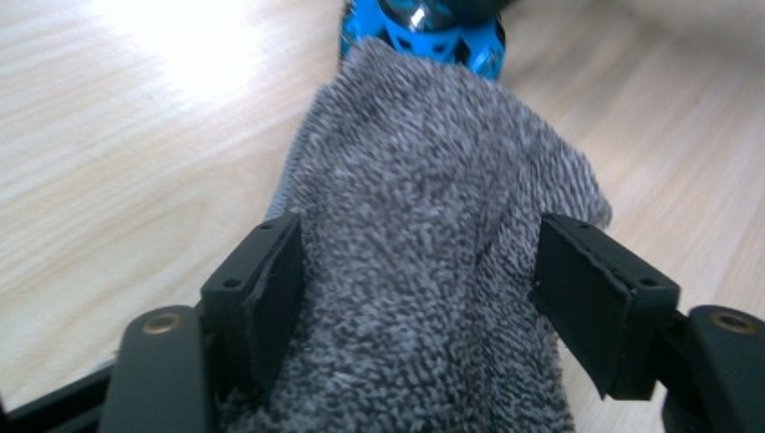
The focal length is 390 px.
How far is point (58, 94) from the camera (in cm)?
15.1
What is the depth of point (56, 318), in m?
0.112
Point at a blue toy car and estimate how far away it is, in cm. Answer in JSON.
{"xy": [417, 26], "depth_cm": 15.5}
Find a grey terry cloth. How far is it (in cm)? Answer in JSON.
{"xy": [432, 166], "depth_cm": 9.7}
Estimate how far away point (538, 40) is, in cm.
20.0
